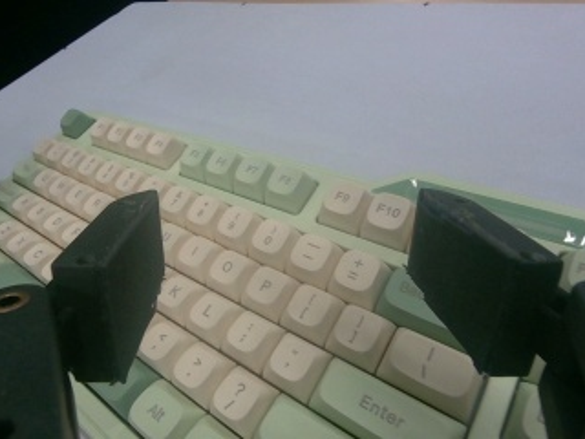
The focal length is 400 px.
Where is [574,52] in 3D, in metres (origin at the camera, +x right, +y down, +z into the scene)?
(0.170, -0.102, 0.255)

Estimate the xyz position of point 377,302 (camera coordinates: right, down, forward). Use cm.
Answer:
(2.8, 2.8, 13.7)

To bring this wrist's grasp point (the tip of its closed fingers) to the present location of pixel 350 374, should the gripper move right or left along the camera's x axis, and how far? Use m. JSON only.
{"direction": "right", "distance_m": 0.018}

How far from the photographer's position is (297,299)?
14.3 centimetres

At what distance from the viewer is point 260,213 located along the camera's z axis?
178 mm

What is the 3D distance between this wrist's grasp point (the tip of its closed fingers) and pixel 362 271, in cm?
4.0

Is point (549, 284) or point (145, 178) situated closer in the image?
point (549, 284)

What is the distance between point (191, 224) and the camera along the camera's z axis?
0.583 feet

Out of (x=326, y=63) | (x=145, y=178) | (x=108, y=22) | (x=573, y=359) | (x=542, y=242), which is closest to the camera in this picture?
(x=573, y=359)

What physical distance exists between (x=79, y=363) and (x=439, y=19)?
0.340 metres

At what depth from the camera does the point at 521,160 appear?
8.18 inches

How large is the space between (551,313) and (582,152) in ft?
0.551

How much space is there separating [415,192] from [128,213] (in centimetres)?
11.7

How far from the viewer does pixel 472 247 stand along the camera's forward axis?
0.083 metres

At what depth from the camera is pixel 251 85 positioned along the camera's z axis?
31.3 cm

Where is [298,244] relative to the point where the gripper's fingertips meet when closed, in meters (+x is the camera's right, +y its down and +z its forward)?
(0.003, 0.003, 0.042)

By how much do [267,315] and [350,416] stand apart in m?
0.044

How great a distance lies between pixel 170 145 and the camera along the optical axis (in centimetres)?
21.3

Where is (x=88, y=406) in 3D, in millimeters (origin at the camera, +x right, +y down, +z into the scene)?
(-75, 69, 140)

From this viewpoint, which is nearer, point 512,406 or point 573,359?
point 573,359

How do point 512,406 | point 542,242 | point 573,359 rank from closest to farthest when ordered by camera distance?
1. point 573,359
2. point 512,406
3. point 542,242

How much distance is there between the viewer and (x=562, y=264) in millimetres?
72

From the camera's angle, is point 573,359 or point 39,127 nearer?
point 573,359

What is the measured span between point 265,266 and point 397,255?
0.050 m

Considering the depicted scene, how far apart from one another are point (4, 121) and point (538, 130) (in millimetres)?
441

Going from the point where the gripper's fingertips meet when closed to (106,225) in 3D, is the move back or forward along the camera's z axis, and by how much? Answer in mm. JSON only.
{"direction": "back", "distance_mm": 32}

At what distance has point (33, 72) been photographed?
436 mm
